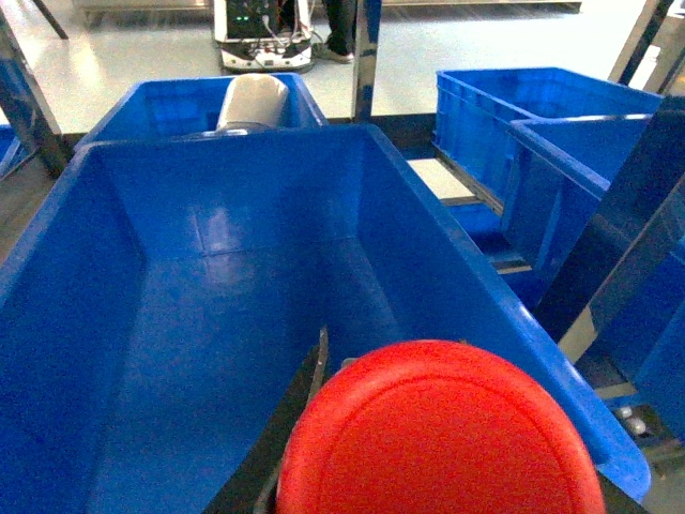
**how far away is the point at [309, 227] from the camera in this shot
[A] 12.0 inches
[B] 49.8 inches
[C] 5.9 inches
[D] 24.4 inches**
D

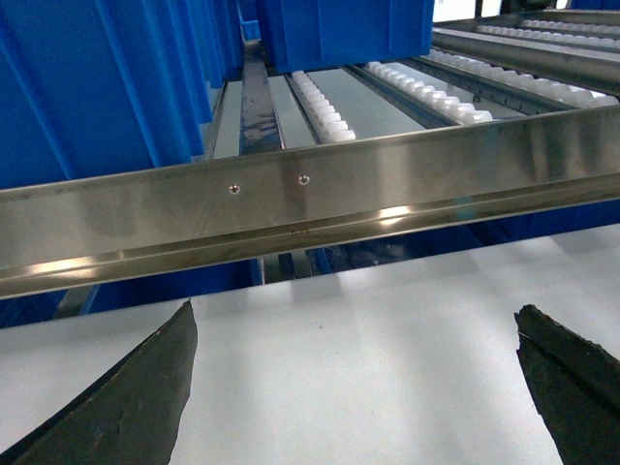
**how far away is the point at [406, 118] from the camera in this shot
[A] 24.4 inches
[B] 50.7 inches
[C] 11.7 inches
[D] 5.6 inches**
A

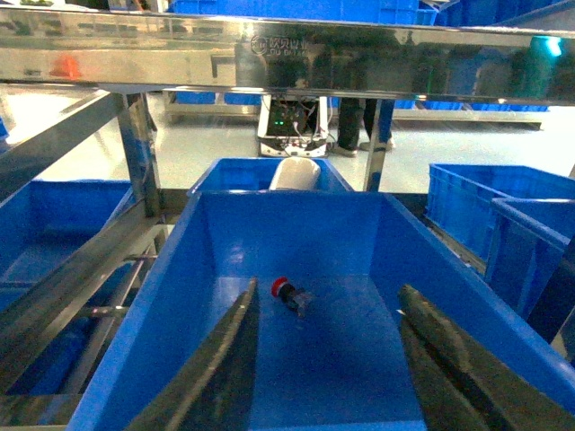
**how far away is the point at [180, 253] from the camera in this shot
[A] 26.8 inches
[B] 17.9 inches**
B

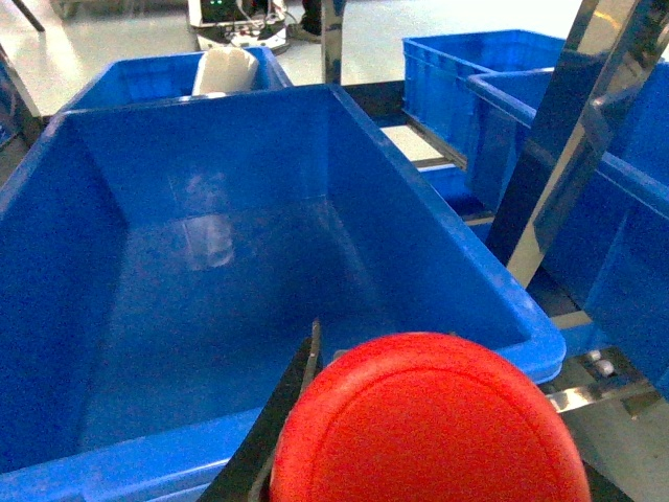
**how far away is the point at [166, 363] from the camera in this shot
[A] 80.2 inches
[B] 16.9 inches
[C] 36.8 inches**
B

